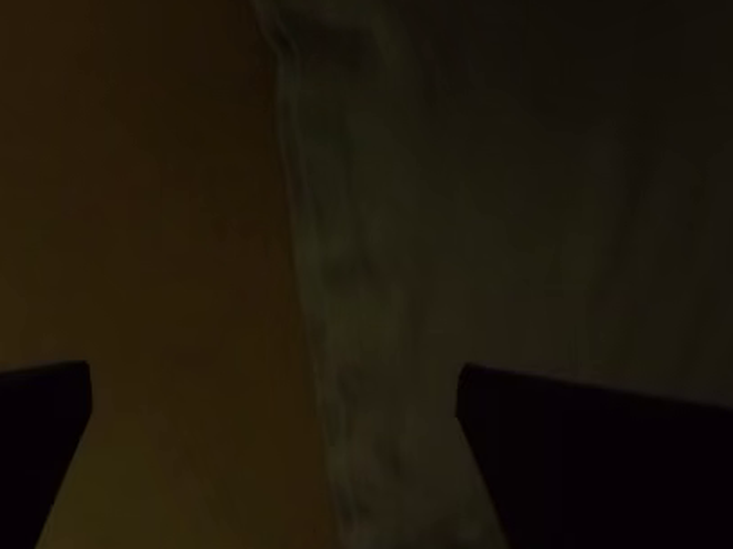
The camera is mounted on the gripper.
i need the depth for the spot at pixel (x=732, y=346)
Give it in millimeters. Say it as you would aloud.
Answer: Two hundred fifty-five millimetres
I want the one farther from the camera, the spot at pixel (x=35, y=101) or the shirt located at (x=618, y=179).
Answer: The shirt located at (x=618, y=179)
What's the range from the camera to the spot at pixel (x=202, y=141)? Give it in millimeters. Say it as you would aloud.
Answer: Two hundred twenty-three millimetres
I'm wondering how far the spot at pixel (x=121, y=213) is from the shirt located at (x=618, y=179). Give it in millimeters. Say it as you would aloud.
Answer: Two hundred millimetres
depth from camera for the spot at pixel (x=429, y=121)
Give it in millimeters. Say it as you would aloud.
Answer: Two hundred thirty-four millimetres
